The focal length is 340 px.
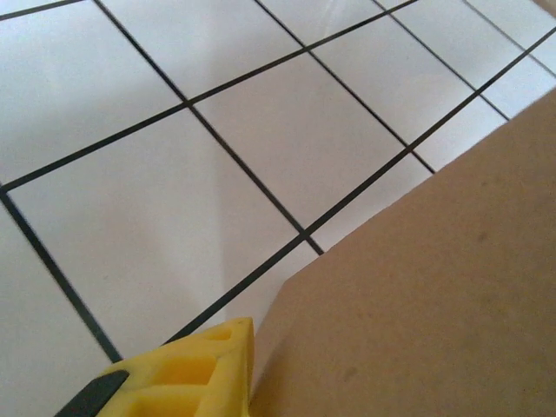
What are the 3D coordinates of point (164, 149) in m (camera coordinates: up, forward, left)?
(0.032, 0.180, 0.059)

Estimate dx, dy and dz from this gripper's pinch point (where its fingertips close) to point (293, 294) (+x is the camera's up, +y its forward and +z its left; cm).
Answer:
(0.3, 3.6, -0.5)

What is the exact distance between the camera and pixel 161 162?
0.18 meters

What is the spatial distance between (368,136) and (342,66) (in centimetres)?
6.1

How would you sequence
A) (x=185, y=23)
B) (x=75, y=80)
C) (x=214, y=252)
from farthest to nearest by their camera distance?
(x=185, y=23) → (x=75, y=80) → (x=214, y=252)

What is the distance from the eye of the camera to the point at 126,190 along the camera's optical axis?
6.50 inches

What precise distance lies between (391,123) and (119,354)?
8.04 inches

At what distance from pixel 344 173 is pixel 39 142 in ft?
0.52

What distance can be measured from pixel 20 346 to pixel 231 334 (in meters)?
0.10

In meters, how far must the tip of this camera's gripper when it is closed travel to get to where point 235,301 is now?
0.07

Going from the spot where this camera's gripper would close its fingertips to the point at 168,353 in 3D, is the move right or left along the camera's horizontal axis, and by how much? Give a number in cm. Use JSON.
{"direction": "left", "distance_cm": 2.4}

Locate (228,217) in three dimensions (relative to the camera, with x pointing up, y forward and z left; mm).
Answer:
(-4, 172, 24)

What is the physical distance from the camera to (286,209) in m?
0.18

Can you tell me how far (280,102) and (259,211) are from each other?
0.255 feet

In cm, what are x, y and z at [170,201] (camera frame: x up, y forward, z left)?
(0.5, 16.9, 5.2)

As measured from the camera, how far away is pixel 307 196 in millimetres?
189

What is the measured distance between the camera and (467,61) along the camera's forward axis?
28.5cm

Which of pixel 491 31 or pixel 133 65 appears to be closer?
pixel 133 65

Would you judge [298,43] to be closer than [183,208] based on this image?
No

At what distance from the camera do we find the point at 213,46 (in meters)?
0.22

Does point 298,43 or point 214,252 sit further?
point 298,43

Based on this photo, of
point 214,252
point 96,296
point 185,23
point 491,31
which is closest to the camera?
point 96,296

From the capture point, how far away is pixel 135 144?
0.18 m

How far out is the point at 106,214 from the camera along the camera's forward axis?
0.16 metres

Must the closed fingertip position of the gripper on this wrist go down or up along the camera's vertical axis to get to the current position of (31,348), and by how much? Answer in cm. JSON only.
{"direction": "down", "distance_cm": 1.8}

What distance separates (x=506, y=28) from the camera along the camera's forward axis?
325 mm

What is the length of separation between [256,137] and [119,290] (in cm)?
10.8
